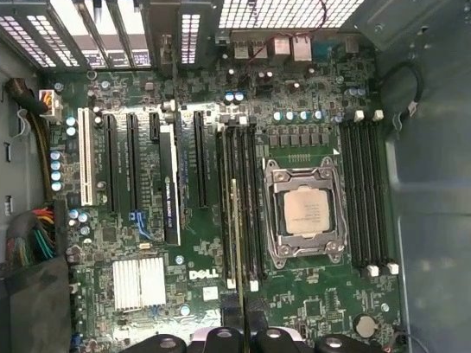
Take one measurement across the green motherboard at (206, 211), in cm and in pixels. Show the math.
True span ~ 30.1 cm
Edges: (70, 224), (387, 194)
Span in pixels = sqrt((387 - 70)**2 + (224 - 194)**2) = 318 px
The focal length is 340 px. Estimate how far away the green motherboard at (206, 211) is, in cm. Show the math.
Depth = focal length * true span / span in pixels = 340 * 30.1 / 318 = 32.2 cm
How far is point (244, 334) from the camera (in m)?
0.125
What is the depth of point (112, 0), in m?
0.215
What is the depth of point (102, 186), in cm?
30.4
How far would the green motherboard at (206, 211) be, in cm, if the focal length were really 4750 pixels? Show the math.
Depth = focal length * true span / span in pixels = 4750 * 30.1 / 318 = 449.6 cm
